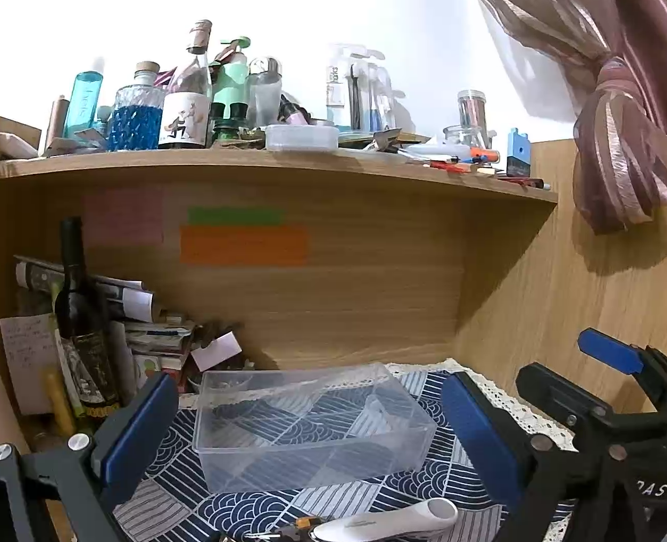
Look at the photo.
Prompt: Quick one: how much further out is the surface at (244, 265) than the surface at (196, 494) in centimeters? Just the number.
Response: 24.0

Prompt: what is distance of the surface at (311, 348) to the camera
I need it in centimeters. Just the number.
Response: 55.0

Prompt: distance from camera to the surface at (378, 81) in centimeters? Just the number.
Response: 45.5

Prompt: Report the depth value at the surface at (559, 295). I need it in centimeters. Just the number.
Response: 37.8

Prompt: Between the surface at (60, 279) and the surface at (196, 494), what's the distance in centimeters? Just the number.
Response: 30.0

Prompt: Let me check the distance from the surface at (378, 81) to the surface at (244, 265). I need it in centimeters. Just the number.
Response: 37.6

